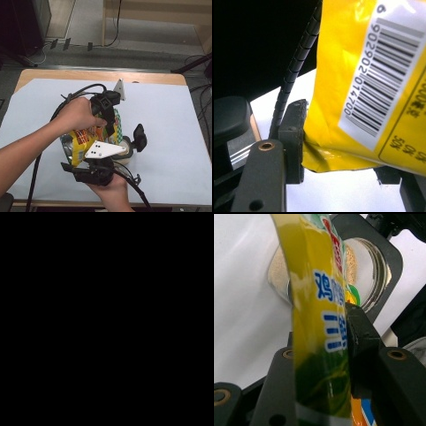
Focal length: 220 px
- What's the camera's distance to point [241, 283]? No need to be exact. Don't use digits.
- Twenty centimetres
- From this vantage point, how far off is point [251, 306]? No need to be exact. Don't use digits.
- Twenty-one centimetres
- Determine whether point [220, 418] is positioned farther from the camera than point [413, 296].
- No
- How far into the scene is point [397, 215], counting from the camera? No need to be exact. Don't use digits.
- Fourteen centimetres
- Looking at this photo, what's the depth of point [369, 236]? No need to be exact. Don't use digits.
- Fifteen centimetres
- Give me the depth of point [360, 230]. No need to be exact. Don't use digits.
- Fourteen centimetres
